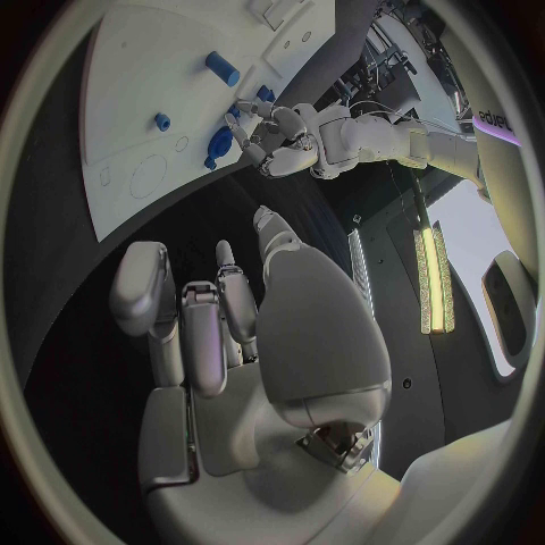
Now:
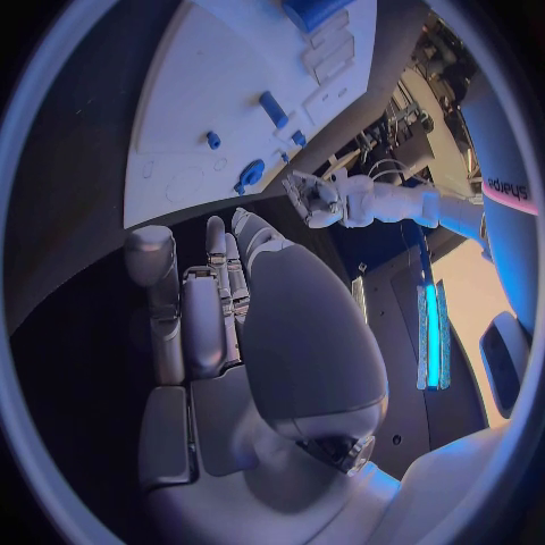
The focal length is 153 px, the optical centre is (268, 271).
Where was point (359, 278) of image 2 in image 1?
[355, 231]
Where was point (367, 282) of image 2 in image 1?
[363, 232]
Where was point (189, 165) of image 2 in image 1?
[146, 156]
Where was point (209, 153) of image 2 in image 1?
[165, 137]
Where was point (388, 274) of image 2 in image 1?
[384, 222]
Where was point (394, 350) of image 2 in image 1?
[396, 297]
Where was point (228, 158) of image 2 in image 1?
[189, 135]
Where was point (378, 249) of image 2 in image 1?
[371, 198]
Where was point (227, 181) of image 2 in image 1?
[194, 159]
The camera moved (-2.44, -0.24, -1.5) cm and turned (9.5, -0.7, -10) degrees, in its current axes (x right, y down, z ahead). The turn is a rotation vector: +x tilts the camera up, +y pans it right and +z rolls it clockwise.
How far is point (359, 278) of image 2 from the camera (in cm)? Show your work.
In image 1: (355, 231)
Lens distortion: too large to triangulate
Estimated depth: about 289.4 cm
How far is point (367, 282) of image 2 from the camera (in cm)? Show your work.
In image 1: (363, 232)
Lens distortion: too large to triangulate
Estimated depth: about 267.3 cm
